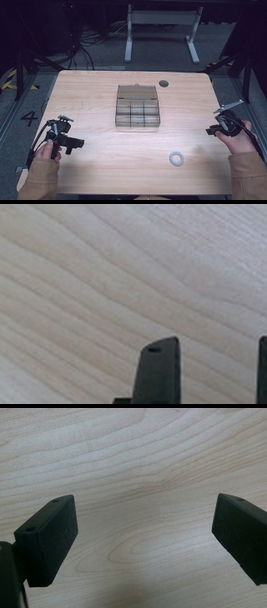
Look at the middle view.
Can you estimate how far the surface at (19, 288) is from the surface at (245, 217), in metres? 0.103 m
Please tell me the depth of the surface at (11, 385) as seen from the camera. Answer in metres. 0.185 m
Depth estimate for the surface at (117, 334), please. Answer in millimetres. 185 mm
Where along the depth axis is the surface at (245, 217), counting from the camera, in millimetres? 192 mm
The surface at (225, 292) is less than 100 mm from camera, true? no
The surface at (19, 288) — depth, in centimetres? 19.4 cm
